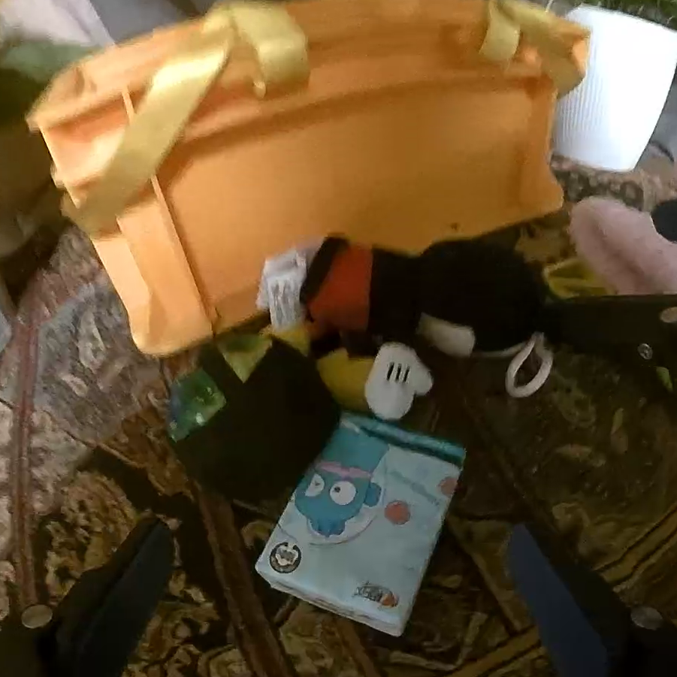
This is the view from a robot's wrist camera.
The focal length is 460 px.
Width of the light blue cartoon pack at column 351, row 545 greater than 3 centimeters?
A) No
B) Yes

B) Yes

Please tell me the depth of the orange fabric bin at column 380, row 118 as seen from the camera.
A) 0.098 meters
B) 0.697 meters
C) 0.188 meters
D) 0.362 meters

C) 0.188 meters

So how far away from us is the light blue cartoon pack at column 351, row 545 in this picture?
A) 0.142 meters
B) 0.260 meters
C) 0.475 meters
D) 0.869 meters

A) 0.142 meters

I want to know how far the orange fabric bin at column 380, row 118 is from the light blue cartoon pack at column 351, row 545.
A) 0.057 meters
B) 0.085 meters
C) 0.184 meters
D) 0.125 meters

C) 0.184 meters

